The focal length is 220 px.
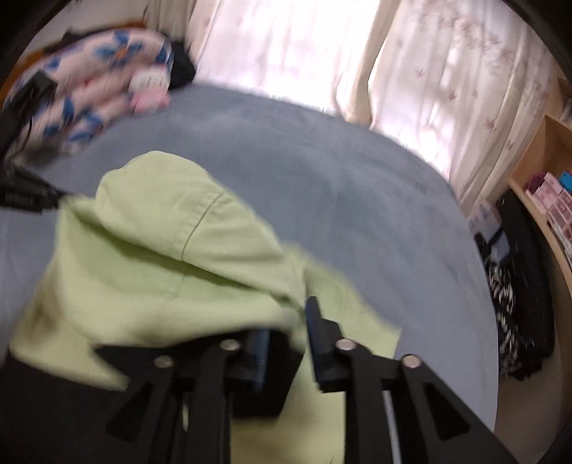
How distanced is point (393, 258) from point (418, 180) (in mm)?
446

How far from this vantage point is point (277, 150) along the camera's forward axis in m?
0.536

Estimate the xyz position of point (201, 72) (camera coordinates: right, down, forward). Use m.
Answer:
(-0.459, -0.940, 0.842)

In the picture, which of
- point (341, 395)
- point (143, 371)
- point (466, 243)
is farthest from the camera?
point (466, 243)

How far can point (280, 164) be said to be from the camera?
501mm

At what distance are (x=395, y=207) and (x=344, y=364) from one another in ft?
1.756

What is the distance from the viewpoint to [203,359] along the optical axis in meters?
0.065

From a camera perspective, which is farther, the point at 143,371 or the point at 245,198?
the point at 245,198

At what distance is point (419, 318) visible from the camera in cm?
32.7

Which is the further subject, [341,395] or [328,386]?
[341,395]

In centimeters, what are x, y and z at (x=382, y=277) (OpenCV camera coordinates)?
(17.7, 5.9, 37.0)

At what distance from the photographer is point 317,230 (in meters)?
0.406

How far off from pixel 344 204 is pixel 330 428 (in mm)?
424

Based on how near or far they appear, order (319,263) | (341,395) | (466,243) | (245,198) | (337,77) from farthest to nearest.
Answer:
(337,77) → (466,243) → (245,198) → (319,263) → (341,395)

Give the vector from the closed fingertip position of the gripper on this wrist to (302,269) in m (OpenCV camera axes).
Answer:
(0.023, 0.000, 0.197)

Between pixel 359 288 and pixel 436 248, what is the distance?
287 mm

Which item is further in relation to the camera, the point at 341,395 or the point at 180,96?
the point at 180,96

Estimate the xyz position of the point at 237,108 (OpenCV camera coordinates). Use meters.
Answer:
(-0.187, -0.524, 0.703)

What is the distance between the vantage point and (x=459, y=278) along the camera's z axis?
41.0cm

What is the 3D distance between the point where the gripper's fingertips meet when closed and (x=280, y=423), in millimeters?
181

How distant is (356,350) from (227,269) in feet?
0.241

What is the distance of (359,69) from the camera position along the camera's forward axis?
698 mm

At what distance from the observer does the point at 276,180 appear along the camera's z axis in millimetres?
465

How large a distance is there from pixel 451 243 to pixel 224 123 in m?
0.766

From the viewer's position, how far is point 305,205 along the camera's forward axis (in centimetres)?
43.9

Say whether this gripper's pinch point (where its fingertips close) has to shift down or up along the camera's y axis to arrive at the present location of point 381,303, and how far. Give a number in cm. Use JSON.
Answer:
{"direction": "down", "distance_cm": 6.2}

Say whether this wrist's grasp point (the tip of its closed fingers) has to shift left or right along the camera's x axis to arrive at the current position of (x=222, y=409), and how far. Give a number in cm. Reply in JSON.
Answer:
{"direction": "left", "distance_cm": 1.8}
